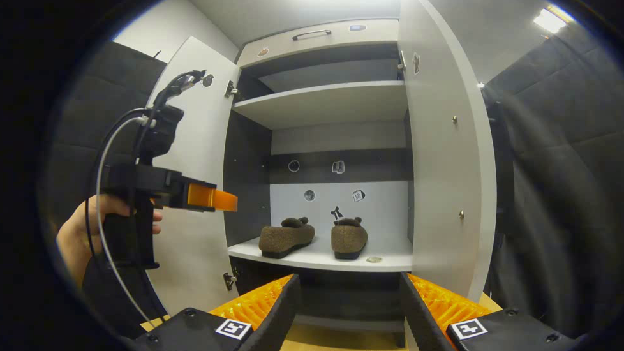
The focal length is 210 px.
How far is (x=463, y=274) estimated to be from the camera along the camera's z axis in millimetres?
112

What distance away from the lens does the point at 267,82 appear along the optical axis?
66.9cm

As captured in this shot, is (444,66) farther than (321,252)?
No

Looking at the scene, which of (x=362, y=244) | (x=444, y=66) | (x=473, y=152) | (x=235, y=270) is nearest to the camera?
(x=473, y=152)

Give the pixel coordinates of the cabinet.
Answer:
(324, 34)

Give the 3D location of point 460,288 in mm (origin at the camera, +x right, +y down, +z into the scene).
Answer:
(118, 106, 110)

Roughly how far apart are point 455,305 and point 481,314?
0.74 inches

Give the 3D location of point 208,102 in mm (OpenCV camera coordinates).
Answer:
(-277, -216, 451)

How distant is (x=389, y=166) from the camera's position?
647 mm

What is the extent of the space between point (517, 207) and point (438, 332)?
3.630ft

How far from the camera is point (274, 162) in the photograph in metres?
0.784

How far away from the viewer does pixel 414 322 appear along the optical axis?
7.9cm

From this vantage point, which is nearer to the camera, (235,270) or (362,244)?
(362,244)

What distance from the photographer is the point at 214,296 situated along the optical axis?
1.288ft

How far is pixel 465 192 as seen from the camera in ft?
0.429

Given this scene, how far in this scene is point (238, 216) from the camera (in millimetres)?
589

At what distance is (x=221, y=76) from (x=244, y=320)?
2.003 ft

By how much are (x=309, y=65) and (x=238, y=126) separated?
0.308 m
